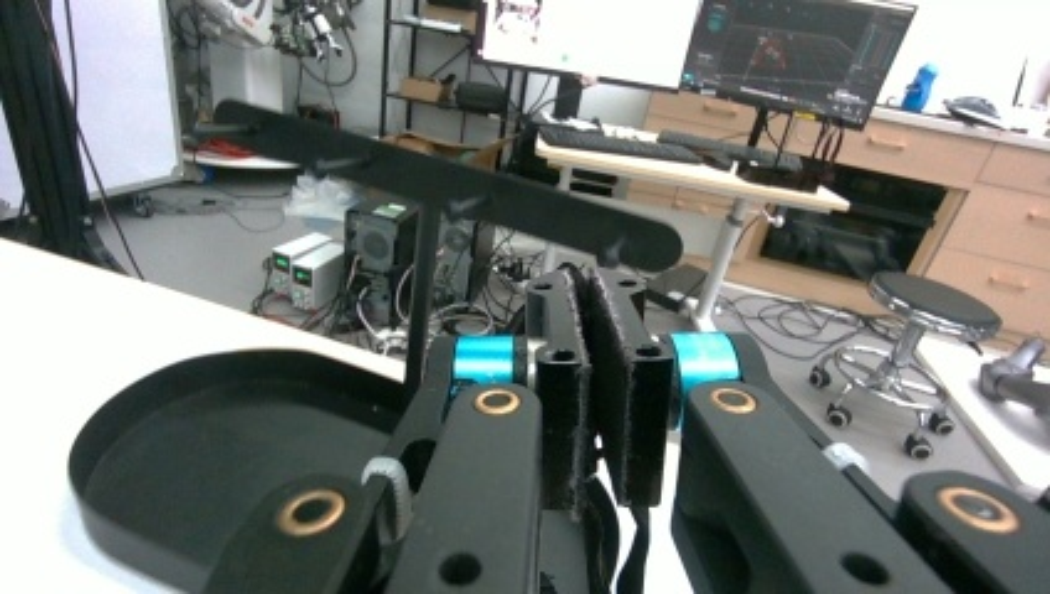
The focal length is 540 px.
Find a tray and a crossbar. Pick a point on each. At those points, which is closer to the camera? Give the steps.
Tray: at (186, 456), depth ≈ 31.2 cm
Crossbar: at (434, 181), depth ≈ 25.5 cm
Comparison: 25.5 < 31.2
Closer to the camera: crossbar
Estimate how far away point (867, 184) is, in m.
2.241
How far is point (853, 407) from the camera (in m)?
1.696
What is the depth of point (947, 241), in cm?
218.1
